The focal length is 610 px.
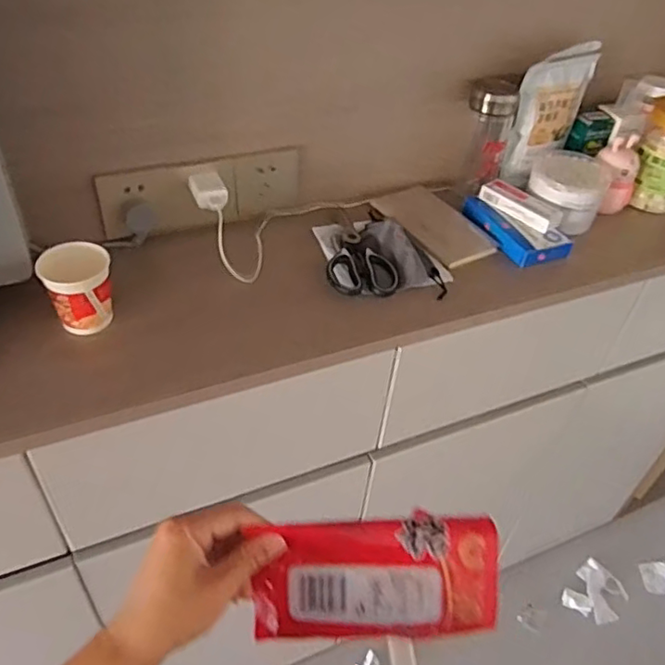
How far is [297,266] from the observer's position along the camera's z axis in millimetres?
751

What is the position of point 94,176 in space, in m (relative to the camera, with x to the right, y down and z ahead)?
(-0.278, -0.183, 0.709)

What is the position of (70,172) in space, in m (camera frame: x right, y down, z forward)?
(-0.299, -0.182, 0.691)

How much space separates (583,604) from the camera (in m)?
1.410

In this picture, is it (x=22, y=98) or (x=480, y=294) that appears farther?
(x=480, y=294)

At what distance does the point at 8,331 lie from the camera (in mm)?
637

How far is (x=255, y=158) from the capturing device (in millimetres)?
788

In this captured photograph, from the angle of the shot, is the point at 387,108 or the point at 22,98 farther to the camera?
the point at 387,108

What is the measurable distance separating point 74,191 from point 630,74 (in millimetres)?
825

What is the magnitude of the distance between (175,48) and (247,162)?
0.156m

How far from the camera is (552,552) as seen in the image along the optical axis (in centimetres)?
141.5

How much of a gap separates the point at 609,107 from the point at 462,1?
0.984 ft

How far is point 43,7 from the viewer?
601 millimetres

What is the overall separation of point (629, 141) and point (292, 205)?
0.488m

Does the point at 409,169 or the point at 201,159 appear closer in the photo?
the point at 201,159

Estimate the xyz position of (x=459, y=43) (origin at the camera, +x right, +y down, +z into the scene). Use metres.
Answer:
(0.170, -0.387, 0.810)

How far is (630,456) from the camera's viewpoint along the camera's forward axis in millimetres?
1318

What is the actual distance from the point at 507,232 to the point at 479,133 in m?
0.143

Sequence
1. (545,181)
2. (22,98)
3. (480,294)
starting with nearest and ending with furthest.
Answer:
1. (22,98)
2. (480,294)
3. (545,181)

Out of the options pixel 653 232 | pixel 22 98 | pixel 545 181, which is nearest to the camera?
pixel 22 98

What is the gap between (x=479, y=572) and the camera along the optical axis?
15.84 inches

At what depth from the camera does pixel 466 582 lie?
400 mm

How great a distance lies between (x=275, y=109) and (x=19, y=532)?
23.90 inches
